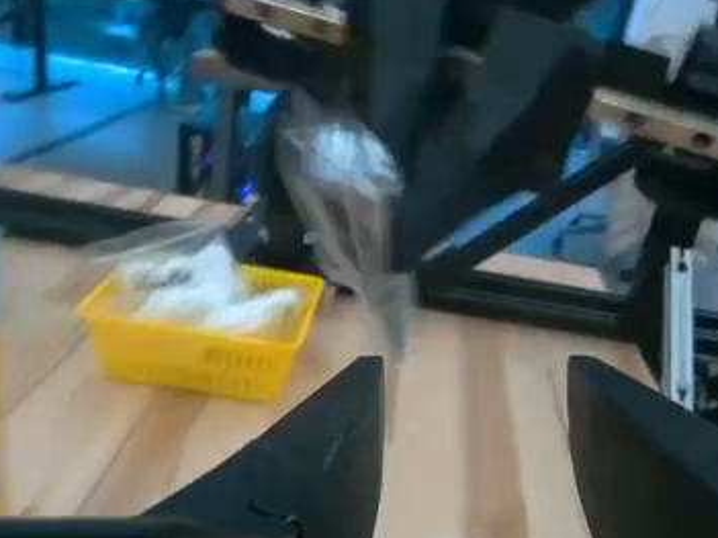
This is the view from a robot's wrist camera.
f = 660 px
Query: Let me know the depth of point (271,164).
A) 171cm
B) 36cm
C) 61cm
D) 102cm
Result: C) 61cm
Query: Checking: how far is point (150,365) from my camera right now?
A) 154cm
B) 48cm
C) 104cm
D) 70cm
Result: B) 48cm
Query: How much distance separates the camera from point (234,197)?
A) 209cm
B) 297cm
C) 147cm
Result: A) 209cm
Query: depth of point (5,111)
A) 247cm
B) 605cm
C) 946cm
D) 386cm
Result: D) 386cm
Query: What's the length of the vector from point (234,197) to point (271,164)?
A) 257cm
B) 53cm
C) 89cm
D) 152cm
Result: D) 152cm
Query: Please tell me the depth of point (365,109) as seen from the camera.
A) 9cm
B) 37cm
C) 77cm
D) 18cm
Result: D) 18cm
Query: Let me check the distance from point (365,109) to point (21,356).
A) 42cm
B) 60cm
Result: A) 42cm
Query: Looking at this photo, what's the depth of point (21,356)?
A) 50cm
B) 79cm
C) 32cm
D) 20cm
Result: A) 50cm
